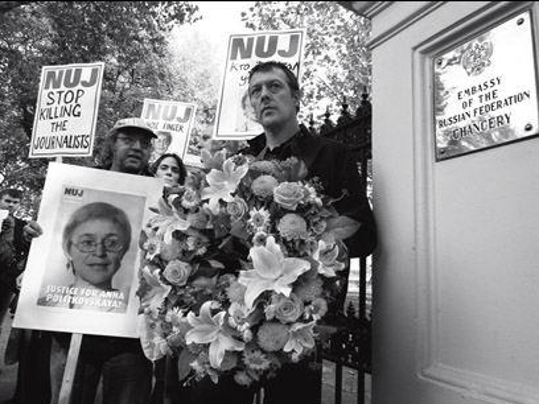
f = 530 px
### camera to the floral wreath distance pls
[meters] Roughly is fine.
I'd say 1.6 metres.

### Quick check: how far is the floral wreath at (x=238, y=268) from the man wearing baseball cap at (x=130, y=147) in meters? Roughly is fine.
It comes to 1.1 metres.

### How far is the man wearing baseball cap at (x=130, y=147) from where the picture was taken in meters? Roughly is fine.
Looks like 2.4 metres.

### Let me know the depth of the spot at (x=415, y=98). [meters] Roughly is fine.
Roughly 1.8 metres.

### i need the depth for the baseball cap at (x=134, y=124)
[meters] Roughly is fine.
Around 2.5 metres.

